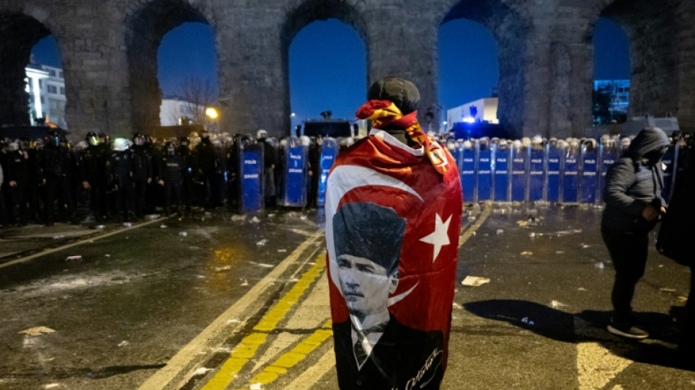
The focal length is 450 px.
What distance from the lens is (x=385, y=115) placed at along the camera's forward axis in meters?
2.13

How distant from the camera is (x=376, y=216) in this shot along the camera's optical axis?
2.07 meters

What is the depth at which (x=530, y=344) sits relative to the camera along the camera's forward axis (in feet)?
12.7

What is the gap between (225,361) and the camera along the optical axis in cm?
354

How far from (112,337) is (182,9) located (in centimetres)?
1957

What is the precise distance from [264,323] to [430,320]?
2.59 meters

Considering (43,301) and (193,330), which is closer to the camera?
(193,330)

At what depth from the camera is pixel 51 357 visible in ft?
11.9

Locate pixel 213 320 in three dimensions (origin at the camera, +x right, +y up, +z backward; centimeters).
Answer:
(-132, -123, -441)

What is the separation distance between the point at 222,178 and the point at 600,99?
48503 millimetres

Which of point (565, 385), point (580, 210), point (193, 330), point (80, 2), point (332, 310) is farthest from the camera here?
point (80, 2)

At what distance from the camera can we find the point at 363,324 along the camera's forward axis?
209 cm

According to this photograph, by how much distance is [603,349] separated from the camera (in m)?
3.80

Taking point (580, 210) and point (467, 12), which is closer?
point (580, 210)

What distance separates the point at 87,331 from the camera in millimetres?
4156

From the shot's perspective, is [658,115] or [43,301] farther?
[658,115]

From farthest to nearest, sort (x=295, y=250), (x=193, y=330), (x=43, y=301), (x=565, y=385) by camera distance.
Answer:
1. (x=295, y=250)
2. (x=43, y=301)
3. (x=193, y=330)
4. (x=565, y=385)

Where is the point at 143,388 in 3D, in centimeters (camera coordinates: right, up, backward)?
(-141, -134, -312)

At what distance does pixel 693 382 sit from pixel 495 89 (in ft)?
222

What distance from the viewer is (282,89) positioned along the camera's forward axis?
19609 millimetres

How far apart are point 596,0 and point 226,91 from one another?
52.7 feet

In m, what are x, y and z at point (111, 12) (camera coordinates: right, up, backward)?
(-9.69, 7.48, -18.47)

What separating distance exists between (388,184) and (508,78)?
70.1ft
